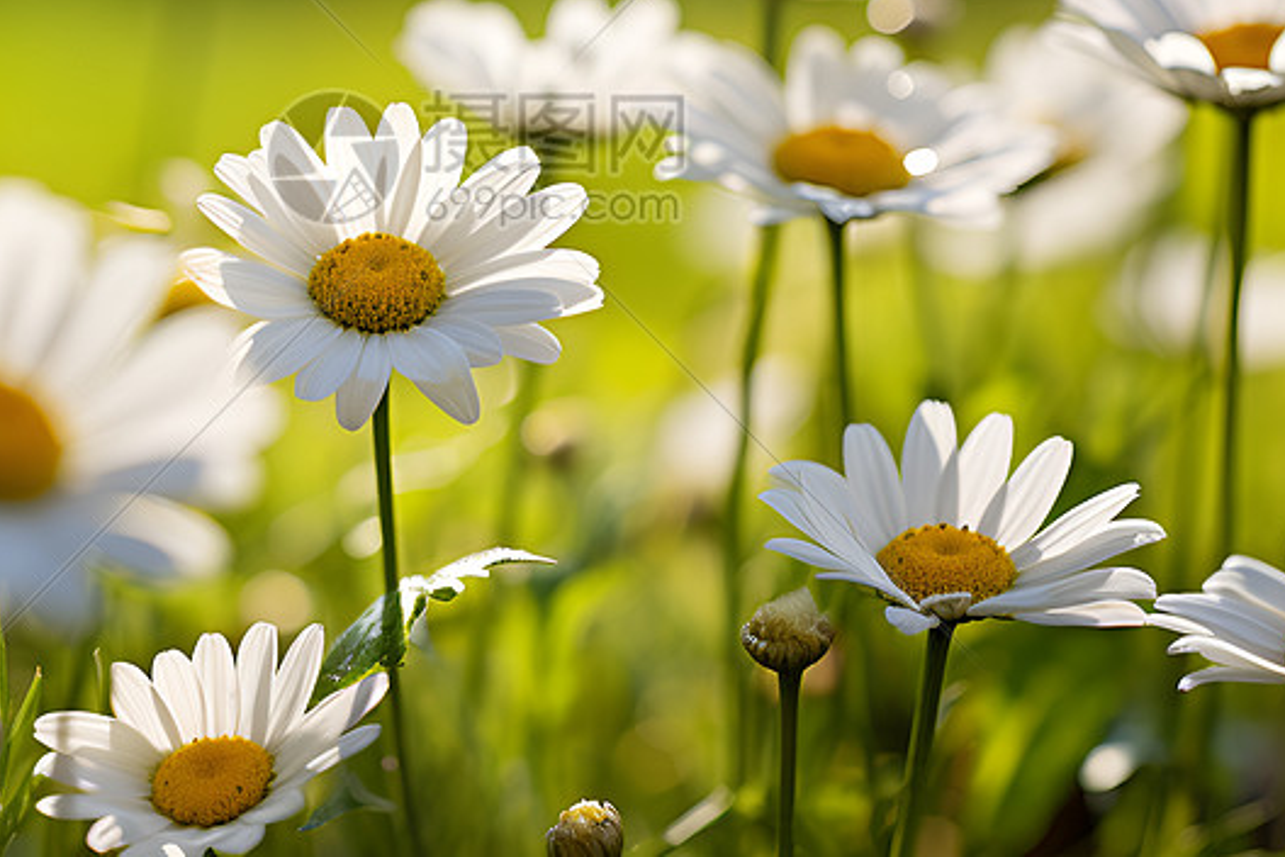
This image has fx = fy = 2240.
the flower stem at (743, 485)-the white daisy at (6, 400) closer to camera - The white daisy
